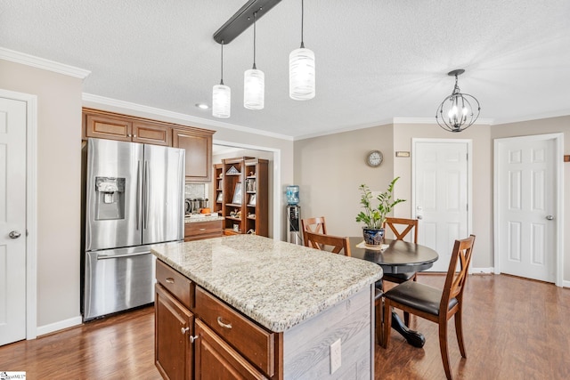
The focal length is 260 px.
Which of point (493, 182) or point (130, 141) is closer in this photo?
point (130, 141)

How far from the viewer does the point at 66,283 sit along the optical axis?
2430 mm

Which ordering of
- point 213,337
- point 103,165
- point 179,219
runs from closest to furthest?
1. point 213,337
2. point 103,165
3. point 179,219

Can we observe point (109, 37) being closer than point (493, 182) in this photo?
Yes

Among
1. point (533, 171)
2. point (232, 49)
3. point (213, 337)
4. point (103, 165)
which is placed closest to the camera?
point (213, 337)

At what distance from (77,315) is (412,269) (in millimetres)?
3080

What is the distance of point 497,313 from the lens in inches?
109

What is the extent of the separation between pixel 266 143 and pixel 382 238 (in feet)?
10.2

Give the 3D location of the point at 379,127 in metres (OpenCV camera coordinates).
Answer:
(1.53, -1.01, 4.21)

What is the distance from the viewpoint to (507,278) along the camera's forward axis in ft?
12.7

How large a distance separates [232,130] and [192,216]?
1690 mm

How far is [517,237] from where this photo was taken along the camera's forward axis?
3.90 meters

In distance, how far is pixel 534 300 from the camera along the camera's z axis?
3.11 metres

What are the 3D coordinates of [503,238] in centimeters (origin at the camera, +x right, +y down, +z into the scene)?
(338, 74, 403)

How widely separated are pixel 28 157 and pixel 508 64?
4.18m

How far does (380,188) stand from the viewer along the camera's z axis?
4168mm

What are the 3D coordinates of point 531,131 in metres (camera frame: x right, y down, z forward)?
(3.55, -0.85, 3.76)

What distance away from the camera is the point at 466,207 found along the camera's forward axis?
4.01m

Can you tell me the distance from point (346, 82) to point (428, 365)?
2.56 m

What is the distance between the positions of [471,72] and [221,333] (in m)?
2.92

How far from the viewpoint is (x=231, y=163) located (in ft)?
20.2

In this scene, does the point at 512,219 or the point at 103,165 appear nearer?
the point at 103,165

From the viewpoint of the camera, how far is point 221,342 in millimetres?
1058
